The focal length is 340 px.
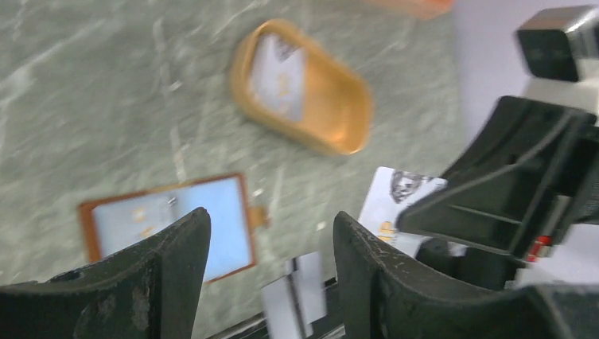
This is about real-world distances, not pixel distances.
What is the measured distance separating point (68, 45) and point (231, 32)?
0.16 metres

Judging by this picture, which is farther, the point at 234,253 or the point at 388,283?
the point at 234,253

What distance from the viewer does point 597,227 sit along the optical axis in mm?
624

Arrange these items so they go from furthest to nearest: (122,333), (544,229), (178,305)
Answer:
1. (544,229)
2. (178,305)
3. (122,333)

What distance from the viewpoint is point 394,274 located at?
0.08 m

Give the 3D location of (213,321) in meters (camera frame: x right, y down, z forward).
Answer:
(-0.088, 0.157, 0.346)

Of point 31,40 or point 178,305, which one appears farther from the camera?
point 31,40

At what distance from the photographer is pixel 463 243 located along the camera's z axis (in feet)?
0.76

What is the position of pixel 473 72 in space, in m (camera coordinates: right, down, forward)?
(0.369, -0.205, 0.742)

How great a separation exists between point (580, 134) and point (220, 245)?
30.3cm

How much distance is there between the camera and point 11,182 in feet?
0.81

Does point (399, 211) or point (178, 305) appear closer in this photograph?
point (178, 305)

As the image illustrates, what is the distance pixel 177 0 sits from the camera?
33.5 cm

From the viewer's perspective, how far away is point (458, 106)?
699 mm

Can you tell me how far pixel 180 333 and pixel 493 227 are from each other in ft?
0.70

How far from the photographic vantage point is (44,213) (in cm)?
25.9

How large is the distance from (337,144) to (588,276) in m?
0.56

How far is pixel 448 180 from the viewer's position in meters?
0.23

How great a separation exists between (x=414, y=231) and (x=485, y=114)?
618mm

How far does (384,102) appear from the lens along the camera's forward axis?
21.41 inches

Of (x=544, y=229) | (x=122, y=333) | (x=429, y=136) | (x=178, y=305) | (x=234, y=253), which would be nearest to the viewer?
(x=122, y=333)

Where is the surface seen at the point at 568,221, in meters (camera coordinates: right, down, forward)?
(0.169, 0.033, 0.221)

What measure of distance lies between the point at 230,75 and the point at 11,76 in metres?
0.19
